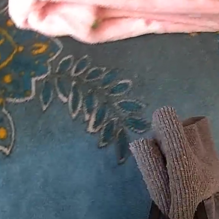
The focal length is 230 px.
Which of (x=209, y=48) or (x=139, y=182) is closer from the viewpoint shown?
(x=139, y=182)

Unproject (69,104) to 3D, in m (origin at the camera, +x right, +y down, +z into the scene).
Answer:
(-0.032, -0.004, 0.185)

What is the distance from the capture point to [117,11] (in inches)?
8.08

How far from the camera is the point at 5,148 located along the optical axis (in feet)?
0.52

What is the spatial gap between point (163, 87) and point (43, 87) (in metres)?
0.11

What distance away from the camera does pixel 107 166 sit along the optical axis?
0.18 m

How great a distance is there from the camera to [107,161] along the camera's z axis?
7.15 inches

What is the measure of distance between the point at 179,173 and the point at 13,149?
11.9cm

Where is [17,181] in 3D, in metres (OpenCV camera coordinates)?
(-0.069, 0.048, 0.154)

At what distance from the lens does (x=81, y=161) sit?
0.17 meters

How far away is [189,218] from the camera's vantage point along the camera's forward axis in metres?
0.09

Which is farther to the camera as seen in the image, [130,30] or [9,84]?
[130,30]

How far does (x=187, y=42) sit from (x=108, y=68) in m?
0.11

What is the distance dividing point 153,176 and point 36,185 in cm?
9.3

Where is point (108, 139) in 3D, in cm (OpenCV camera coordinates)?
(-0.1, 2.4, 18.8)

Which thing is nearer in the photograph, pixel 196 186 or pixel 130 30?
pixel 196 186

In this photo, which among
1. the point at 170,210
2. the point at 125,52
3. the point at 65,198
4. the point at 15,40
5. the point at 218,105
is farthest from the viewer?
the point at 218,105

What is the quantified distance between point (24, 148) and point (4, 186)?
0.102 ft

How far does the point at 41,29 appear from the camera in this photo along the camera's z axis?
0.607ft

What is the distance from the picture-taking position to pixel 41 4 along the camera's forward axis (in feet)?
0.55

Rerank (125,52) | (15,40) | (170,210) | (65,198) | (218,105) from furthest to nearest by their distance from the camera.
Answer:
1. (218,105)
2. (125,52)
3. (15,40)
4. (65,198)
5. (170,210)

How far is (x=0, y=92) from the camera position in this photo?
16.8 cm

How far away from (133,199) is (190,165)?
3.58 inches
